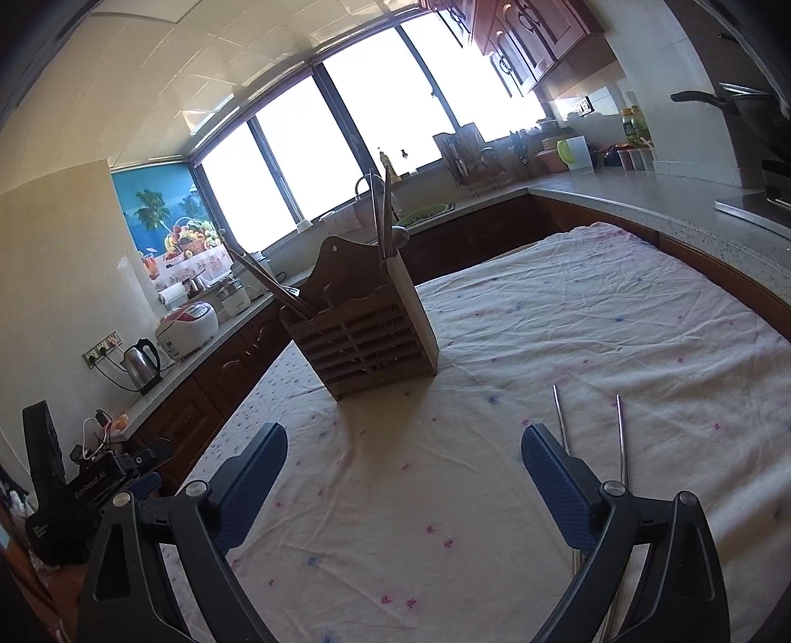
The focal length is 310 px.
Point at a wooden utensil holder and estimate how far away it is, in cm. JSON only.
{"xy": [374, 340], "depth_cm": 33.8}
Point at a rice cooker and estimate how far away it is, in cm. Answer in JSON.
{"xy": [182, 331], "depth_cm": 112.7}
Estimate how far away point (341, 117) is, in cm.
170.1
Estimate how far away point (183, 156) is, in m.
1.786
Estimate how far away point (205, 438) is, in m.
0.984
